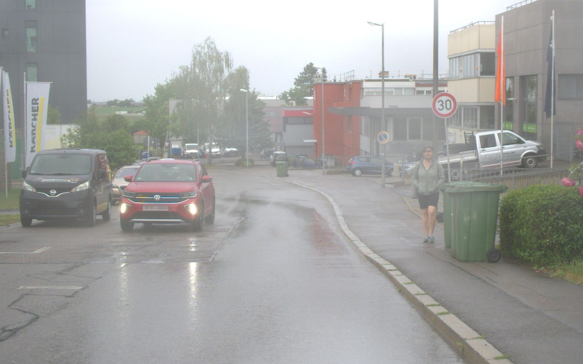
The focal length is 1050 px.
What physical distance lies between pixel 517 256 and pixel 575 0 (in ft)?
121

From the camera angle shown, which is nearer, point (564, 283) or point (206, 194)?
point (564, 283)

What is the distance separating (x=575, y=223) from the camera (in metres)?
13.3

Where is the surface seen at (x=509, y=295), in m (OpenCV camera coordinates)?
(2.24, 1.16, 10.87)

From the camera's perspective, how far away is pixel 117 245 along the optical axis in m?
18.7

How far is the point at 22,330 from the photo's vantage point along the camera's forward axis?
31.0 ft

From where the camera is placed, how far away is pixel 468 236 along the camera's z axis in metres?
14.3

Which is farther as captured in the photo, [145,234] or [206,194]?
[206,194]

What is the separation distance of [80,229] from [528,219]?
11618 mm

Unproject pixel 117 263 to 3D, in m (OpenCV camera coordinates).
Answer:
(-2.60, 1.20, 15.73)

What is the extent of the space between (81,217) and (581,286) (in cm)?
1492

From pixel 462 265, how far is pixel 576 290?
3068 millimetres

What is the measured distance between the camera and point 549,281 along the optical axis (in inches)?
479

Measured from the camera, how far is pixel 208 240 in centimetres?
1974

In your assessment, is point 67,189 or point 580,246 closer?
point 580,246

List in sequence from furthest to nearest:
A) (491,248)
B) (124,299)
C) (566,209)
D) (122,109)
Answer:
1. (122,109)
2. (491,248)
3. (566,209)
4. (124,299)

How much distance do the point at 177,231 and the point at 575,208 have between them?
439 inches

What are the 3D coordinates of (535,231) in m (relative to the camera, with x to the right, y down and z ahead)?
(3.21, 0.64, 13.86)

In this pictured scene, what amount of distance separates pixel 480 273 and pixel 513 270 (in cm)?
58

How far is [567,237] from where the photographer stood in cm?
1328

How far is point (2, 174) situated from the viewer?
50.1 metres

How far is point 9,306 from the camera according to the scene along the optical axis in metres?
10.9

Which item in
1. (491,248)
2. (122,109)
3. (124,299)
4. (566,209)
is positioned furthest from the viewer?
(122,109)
